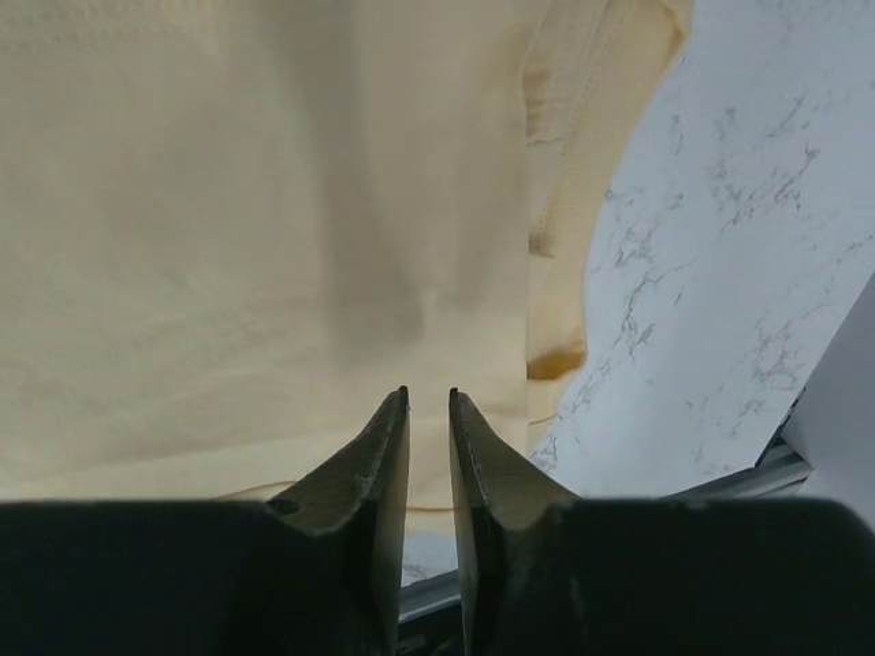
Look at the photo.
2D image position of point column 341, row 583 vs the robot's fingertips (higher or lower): lower
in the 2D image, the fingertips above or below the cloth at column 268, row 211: below
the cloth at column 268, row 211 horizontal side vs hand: left
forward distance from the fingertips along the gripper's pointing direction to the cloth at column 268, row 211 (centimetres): 3
